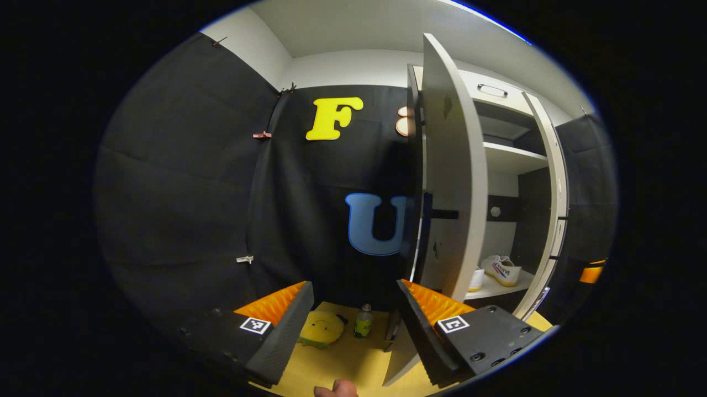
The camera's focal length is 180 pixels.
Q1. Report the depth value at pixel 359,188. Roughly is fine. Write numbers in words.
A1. Eight hundred nineteen millimetres.

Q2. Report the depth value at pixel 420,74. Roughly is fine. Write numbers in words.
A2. Three hundred seventy-seven millimetres.

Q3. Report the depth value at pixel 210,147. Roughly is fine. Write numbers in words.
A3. Four hundred ninety-three millimetres.

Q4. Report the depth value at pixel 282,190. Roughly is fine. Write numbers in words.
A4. Eight hundred nine millimetres.

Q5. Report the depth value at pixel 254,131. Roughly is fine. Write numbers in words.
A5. Seven hundred thirty-five millimetres.

